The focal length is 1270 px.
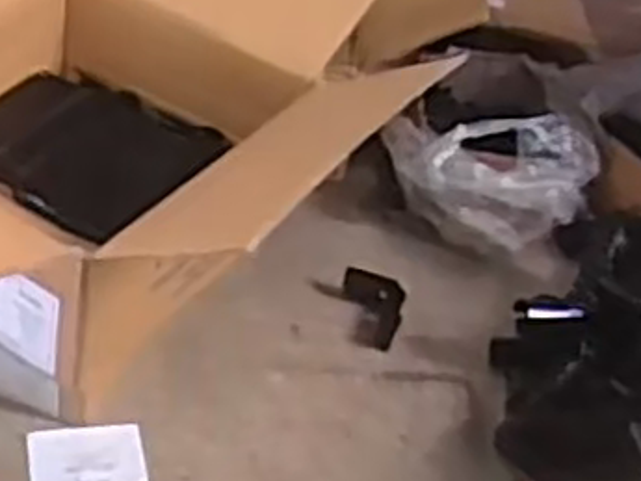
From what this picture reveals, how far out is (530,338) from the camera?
1.166 metres

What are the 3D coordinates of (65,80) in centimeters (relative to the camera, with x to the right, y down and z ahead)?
(-24.3, -15.3, 120.3)

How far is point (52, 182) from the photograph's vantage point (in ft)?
3.693

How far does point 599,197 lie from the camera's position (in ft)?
4.458

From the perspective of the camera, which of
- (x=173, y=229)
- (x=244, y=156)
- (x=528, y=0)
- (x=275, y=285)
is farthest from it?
(x=528, y=0)

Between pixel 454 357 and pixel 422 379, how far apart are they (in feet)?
0.138

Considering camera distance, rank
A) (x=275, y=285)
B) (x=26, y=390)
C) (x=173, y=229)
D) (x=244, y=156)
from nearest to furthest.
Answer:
(x=173, y=229) → (x=244, y=156) → (x=26, y=390) → (x=275, y=285)

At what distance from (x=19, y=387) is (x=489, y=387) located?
422 millimetres

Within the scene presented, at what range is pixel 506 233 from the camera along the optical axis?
1307 mm

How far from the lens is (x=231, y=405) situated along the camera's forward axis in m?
1.123

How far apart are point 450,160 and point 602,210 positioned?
0.609 feet

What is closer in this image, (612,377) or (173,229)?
(173,229)

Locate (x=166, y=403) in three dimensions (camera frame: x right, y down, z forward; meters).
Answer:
(-0.134, 0.143, 1.102)

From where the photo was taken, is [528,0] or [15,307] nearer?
[15,307]

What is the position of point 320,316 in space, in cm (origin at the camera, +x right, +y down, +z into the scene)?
(0.0, 7.3, 123.3)

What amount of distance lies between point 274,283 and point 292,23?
10.50 inches

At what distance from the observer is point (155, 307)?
3.293ft

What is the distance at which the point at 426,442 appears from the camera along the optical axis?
111.0 centimetres

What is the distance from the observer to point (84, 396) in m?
1.058

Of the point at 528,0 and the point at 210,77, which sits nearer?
the point at 210,77

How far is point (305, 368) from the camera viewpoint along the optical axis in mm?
1176

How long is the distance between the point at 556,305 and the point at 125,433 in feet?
1.269

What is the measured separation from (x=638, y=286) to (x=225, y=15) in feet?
1.465
